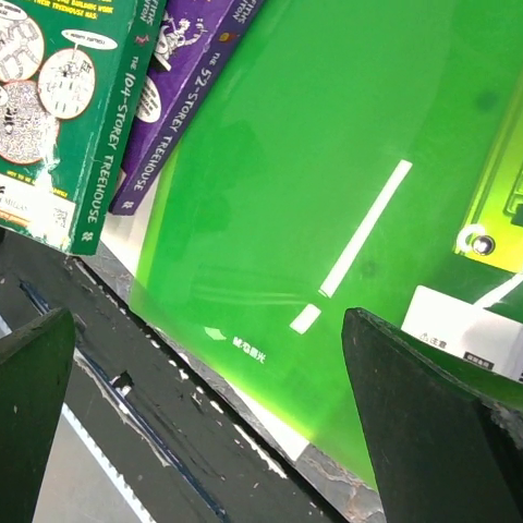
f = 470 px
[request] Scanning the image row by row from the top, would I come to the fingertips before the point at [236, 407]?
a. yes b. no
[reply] a.
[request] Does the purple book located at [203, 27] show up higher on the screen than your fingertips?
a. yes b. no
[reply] a.
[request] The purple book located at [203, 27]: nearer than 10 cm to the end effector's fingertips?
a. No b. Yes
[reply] a.
